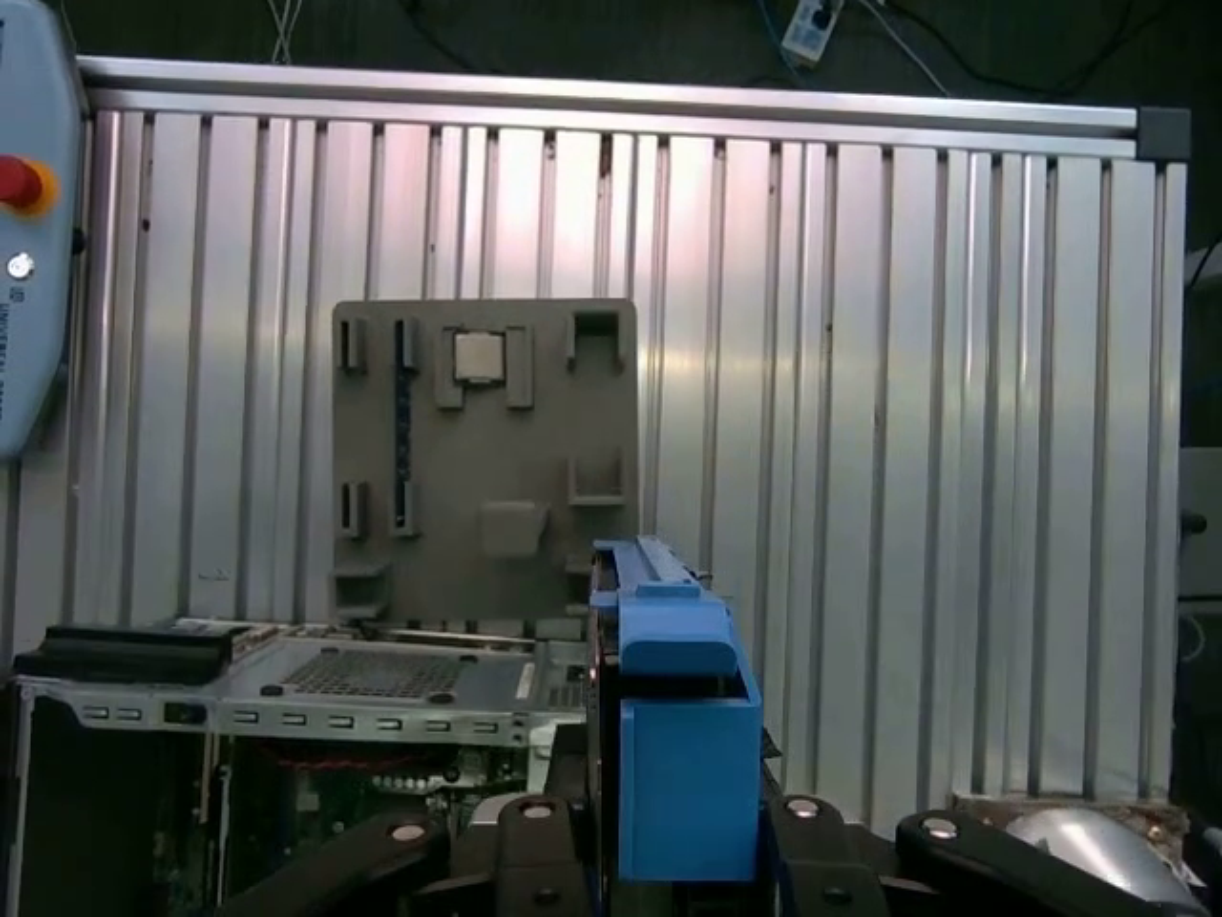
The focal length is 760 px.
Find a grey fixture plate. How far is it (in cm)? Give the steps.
Pixel: (485, 459)
Edges: (485, 300), (485, 633)
Apparent size = 633 - 300 = 333 px
Real size: about 22.7 cm
Distance from the camera = focal length * real size / apparent size = 760 * 22.7 / 333 = 51.8 cm
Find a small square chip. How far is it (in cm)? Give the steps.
Pixel: (478, 360)
Edges: (479, 333), (479, 383)
Apparent size = 383 - 333 = 50 px
Real size: about 3.3 cm
Distance from the camera = focal length * real size / apparent size = 760 * 3.3 / 50 = 50.2 cm
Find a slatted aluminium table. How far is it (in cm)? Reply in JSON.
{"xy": [919, 383], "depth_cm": 53.3}
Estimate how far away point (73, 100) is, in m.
0.487
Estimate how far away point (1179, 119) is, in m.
0.538
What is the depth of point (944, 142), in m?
0.535
